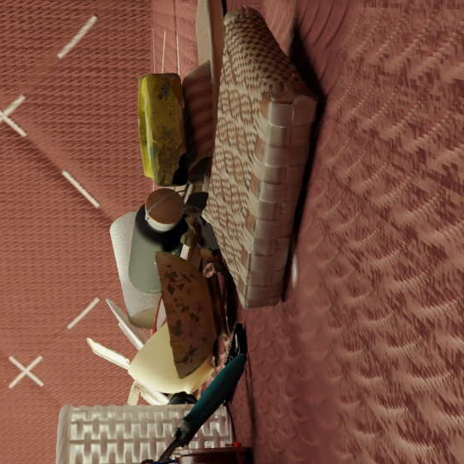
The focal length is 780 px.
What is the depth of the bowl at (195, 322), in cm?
85.2
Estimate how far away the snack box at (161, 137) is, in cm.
88.0
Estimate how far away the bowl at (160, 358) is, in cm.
98.9
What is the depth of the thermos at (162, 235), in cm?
91.6
